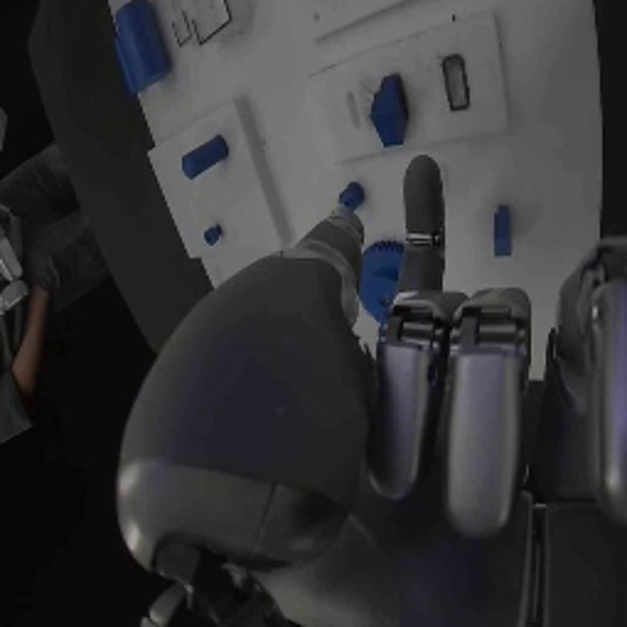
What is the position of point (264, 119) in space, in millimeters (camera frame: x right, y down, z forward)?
(-39, -115, 231)

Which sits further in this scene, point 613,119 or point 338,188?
point 338,188

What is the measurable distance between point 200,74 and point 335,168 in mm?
136

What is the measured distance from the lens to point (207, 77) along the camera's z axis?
237 mm

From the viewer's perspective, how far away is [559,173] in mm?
144

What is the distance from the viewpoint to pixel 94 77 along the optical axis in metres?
0.332

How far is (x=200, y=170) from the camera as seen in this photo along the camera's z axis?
0.762 ft

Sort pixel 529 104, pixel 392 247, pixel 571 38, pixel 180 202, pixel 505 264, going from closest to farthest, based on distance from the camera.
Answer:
pixel 571 38 < pixel 529 104 < pixel 505 264 < pixel 392 247 < pixel 180 202

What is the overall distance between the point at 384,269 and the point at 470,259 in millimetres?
60

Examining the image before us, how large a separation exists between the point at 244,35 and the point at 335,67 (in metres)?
0.080

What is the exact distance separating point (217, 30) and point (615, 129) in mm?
252

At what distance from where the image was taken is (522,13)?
114 millimetres

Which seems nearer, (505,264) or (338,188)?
(505,264)

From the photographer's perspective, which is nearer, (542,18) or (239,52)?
(542,18)

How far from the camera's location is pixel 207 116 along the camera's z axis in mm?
241

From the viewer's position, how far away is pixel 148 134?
1.064ft

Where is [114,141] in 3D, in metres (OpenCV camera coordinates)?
(-0.265, -0.169, 0.370)

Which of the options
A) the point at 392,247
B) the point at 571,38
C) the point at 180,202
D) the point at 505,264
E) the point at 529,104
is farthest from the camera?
the point at 180,202

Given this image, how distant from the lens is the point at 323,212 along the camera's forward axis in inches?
9.71

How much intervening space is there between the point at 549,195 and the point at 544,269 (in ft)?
0.135

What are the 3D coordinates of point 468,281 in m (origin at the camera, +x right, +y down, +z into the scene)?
(0.106, -0.016, 0.212)

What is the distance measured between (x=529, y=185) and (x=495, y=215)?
0.025 m

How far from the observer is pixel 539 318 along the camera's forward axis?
0.638 ft
